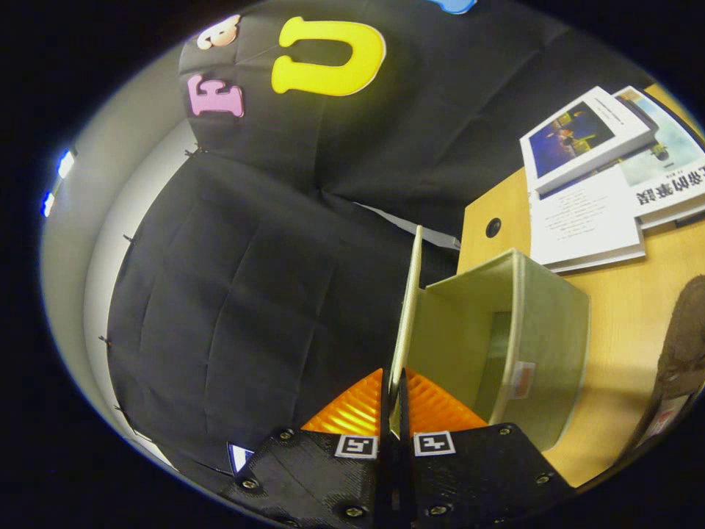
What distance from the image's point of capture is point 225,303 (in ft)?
2.76

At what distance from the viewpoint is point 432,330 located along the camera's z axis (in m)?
0.34

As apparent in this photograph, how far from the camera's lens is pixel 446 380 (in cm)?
31.6

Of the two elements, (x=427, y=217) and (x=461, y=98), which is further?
(x=427, y=217)

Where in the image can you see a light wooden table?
(621, 308)

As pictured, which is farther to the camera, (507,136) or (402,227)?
(402,227)

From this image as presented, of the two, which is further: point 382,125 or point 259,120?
point 259,120

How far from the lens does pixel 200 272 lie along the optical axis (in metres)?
0.86

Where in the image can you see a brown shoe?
(687, 345)

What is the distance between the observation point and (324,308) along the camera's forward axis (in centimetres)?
90.2

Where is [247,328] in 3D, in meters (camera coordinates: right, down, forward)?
(-0.406, 0.269, 0.827)

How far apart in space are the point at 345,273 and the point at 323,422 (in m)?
0.87

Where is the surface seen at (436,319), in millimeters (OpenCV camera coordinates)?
(127, 98, 344)

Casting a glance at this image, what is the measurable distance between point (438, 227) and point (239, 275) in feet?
2.74

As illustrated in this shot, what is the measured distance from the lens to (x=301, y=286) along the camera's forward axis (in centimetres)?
91.4

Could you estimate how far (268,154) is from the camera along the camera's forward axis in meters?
0.86

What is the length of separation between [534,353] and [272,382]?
88.1 cm

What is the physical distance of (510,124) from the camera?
372 mm

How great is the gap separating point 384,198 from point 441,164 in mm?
314
